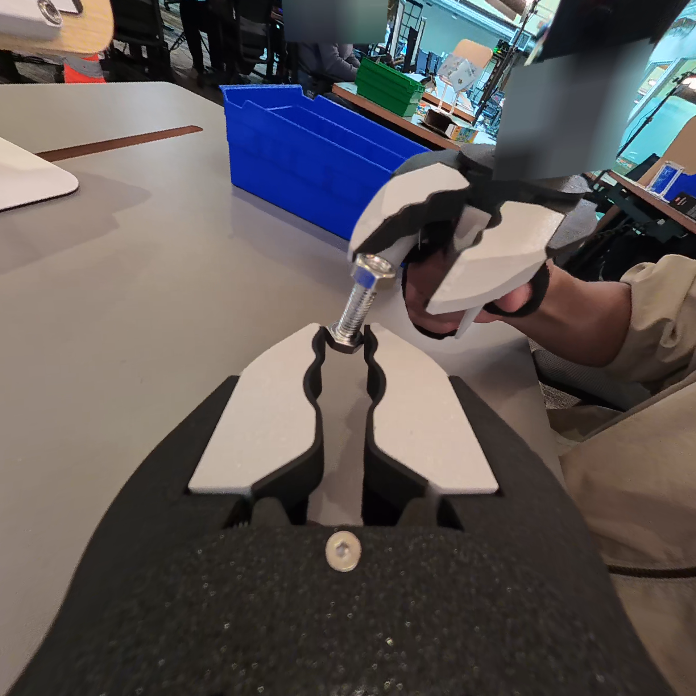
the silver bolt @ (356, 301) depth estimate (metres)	0.120
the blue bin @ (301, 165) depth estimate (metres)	0.351
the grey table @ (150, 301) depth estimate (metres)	0.235
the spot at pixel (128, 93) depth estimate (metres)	0.488
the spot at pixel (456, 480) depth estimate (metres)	0.064
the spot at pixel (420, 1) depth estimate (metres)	4.731
